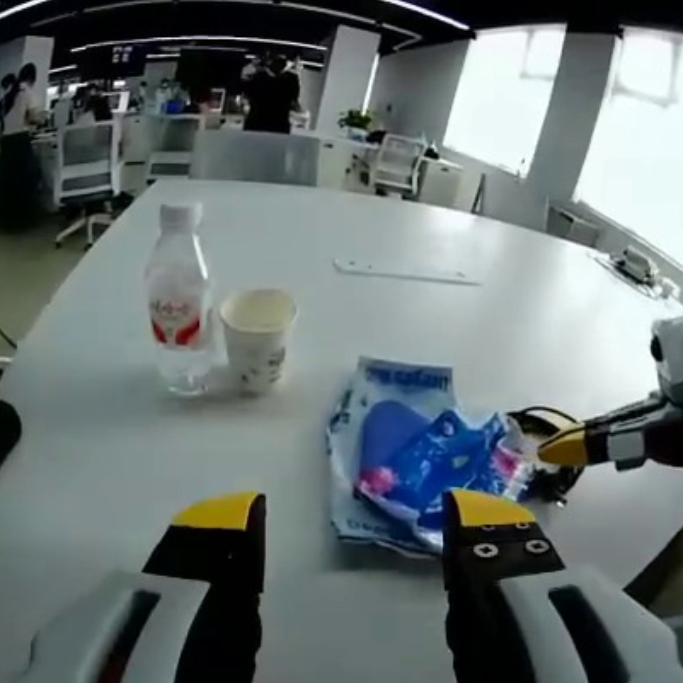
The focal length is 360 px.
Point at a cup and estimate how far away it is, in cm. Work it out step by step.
Location: (259, 315)
Edges: (258, 290), (258, 392)
Apparent size = 392 - 290 = 102 px
Physical size: about 9.4 cm
Depth = focal length * physical size / apparent size = 360 * 9.4 / 102 = 33.2 cm
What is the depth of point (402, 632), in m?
0.17
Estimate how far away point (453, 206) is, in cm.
362.6
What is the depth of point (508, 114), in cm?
312.5
